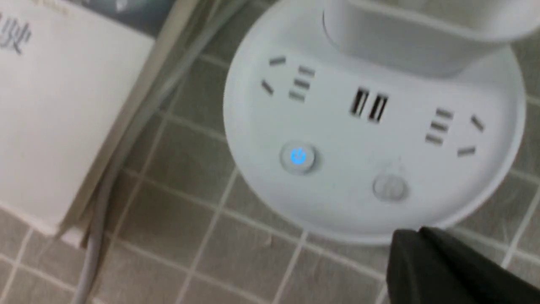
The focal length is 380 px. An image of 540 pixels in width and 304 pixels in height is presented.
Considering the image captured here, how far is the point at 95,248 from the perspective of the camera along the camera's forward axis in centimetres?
21.3

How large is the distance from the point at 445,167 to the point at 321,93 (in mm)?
65

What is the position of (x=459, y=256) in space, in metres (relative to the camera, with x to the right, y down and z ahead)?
(0.049, 0.026, 0.100)

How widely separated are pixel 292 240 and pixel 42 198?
125mm

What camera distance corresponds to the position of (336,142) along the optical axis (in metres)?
0.178

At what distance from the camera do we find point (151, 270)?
0.699 feet

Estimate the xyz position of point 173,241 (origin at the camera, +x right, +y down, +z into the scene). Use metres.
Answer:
(-0.054, 0.047, 0.212)

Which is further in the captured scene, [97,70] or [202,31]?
[202,31]

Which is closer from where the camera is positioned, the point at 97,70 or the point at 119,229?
the point at 97,70

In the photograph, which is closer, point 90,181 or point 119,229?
point 90,181

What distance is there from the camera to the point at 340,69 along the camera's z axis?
17.9 cm

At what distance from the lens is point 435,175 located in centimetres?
17.4

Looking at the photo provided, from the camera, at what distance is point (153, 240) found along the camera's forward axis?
213 millimetres

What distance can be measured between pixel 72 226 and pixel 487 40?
21.0 cm

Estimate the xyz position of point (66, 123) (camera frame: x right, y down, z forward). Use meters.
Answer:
(-0.095, -0.015, 0.180)

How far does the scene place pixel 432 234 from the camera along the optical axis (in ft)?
0.371

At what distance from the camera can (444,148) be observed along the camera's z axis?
0.570ft

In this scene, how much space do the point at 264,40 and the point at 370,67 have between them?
5.2 centimetres

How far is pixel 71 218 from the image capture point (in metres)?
0.185

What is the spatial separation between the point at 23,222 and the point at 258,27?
172 millimetres

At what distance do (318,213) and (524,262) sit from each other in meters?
0.113
